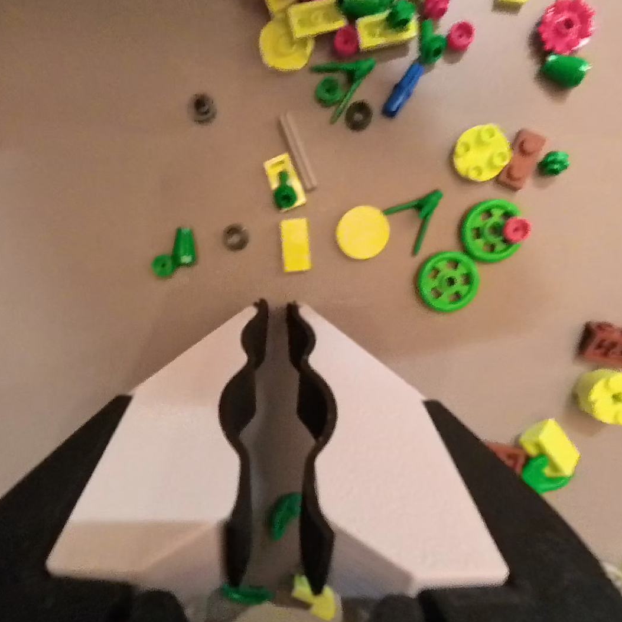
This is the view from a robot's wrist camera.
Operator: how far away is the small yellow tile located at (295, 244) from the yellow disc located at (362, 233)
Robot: 2.1 centimetres.
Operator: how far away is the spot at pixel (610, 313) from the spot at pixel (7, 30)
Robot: 20.8 centimetres.
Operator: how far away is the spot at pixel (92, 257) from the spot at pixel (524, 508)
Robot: 14.0 centimetres.
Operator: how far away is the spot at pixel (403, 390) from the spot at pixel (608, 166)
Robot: 11.0 centimetres.
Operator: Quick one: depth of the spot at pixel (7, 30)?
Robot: 14.7 centimetres.
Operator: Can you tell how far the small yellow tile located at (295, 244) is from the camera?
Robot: 15.1 centimetres.
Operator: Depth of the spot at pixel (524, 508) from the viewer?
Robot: 7.3 centimetres.
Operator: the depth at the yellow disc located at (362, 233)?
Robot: 15.2 centimetres.
